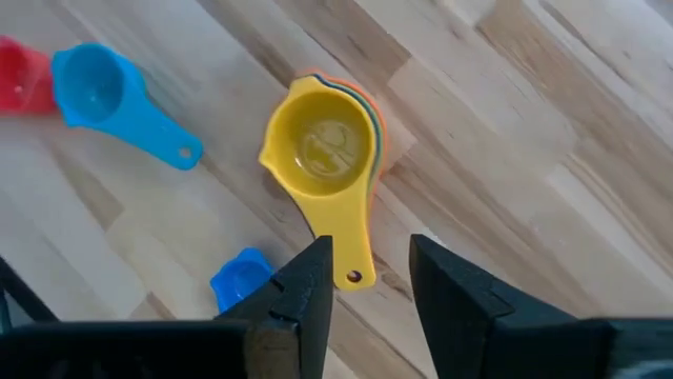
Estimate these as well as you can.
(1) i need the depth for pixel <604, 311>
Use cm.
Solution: 25.9 cm
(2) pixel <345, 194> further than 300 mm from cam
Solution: no
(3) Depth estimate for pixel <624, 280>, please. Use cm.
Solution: 25.6 cm
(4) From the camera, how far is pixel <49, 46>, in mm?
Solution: 315 mm
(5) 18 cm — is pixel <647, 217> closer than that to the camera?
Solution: no
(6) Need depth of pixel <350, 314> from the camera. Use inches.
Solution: 11.4 in
